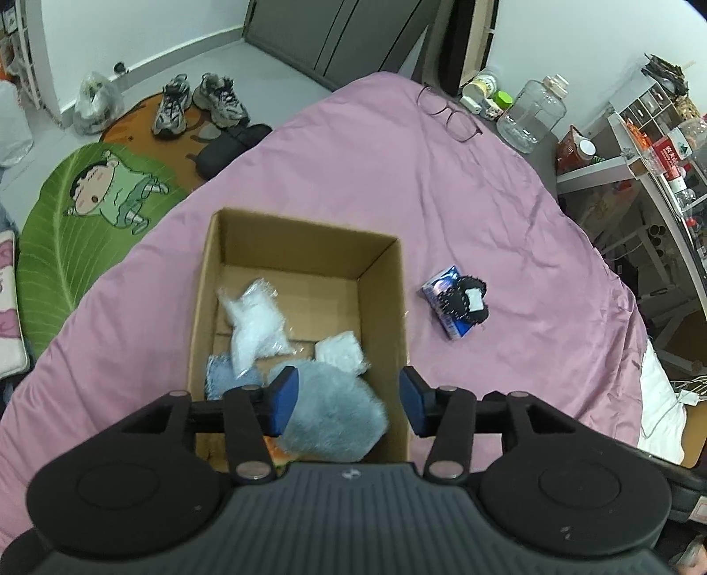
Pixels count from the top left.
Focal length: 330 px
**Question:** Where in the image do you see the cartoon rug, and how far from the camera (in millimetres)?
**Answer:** column 89, row 212, 684 mm

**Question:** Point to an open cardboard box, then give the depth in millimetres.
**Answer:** column 385, row 300, 289 mm

